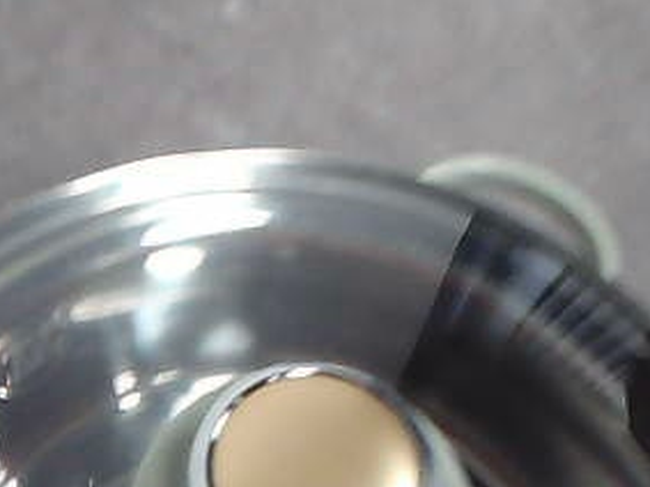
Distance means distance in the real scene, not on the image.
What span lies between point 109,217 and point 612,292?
0.14 metres

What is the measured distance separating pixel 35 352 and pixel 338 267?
0.09 m

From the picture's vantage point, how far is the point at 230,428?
0.20 meters

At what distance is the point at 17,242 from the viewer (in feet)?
0.92

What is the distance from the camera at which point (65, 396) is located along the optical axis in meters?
0.29

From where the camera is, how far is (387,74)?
1.729 ft

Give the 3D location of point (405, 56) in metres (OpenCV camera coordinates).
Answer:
(0.042, -0.097, 0.536)

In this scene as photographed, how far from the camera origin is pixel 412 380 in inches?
12.66

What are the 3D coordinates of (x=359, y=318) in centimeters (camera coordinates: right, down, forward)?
(1.0, 2.2, 31.5)

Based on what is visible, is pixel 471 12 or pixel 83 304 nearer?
pixel 83 304

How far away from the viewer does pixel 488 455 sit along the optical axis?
0.32 m

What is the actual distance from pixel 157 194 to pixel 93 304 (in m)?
0.04

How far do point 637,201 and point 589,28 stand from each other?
117 mm

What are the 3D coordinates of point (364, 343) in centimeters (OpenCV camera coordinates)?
(1.2, 3.0, 31.7)

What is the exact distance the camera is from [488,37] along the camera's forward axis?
0.55 metres

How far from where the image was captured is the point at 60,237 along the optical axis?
0.28 metres

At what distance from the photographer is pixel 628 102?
0.53m

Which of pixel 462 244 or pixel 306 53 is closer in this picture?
pixel 462 244

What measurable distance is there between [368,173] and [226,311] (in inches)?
2.32

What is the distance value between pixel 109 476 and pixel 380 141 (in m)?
0.23
